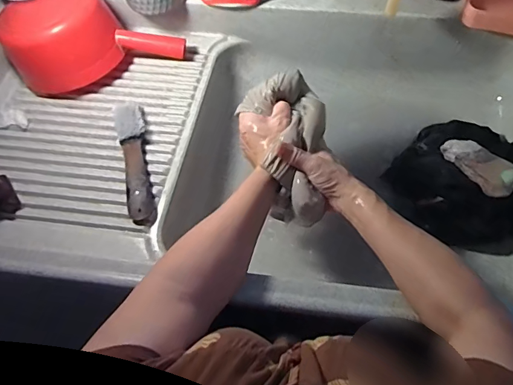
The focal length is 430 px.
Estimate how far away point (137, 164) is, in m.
0.622
